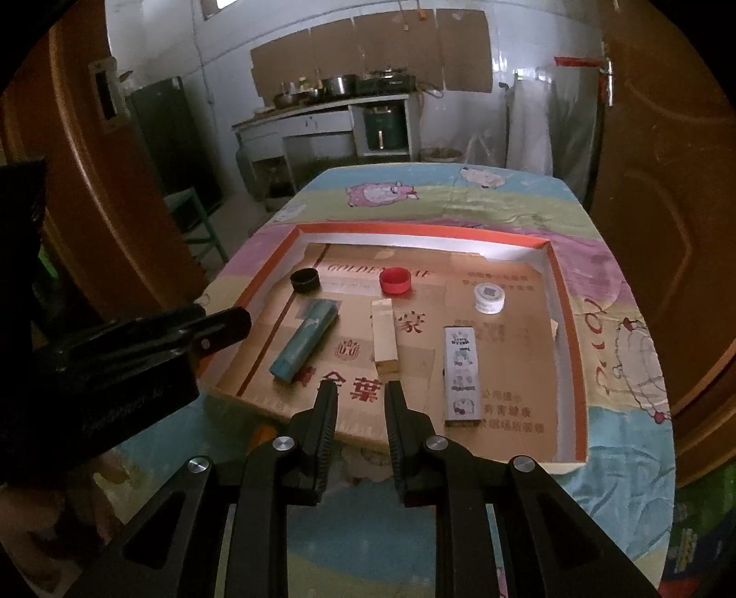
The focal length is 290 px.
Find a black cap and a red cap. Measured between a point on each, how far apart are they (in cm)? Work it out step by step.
Black cap: pixel (305, 279), depth ≈ 28.7 cm
Red cap: pixel (394, 281), depth ≈ 26.4 cm
Gap in the image plane ≈ 8.9 cm
Depth gap = 28.7 − 26.4 = 2.3 cm
Straight-line distance = √(gap in the image plane² + depth gap²) = √(8.9² + 2.3²) = 9.2 cm
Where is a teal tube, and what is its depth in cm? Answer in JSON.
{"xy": [305, 339], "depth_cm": 23.2}
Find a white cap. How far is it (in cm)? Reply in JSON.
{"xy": [489, 298], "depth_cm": 22.5}
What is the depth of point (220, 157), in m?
2.20
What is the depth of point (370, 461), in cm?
17.0
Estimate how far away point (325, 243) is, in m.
0.35
